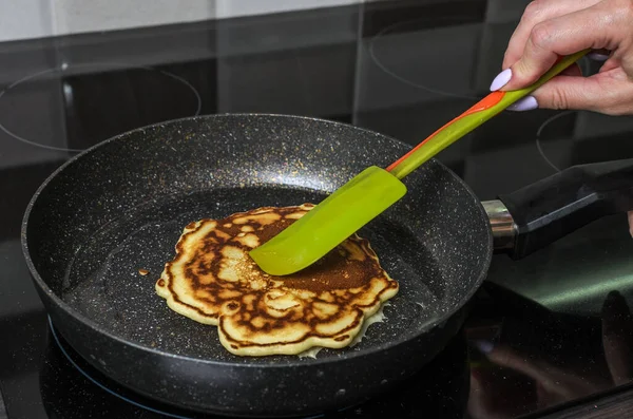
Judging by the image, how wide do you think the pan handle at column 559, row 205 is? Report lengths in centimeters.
~3.4 cm
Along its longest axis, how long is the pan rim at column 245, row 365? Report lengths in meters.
~0.228 m
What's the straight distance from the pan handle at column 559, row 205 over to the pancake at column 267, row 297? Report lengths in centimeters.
~17.6 cm
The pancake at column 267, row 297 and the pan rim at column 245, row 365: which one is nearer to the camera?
the pan rim
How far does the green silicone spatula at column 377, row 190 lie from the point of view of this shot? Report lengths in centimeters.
~69.4 cm
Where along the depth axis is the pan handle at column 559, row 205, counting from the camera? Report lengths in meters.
~0.700 m
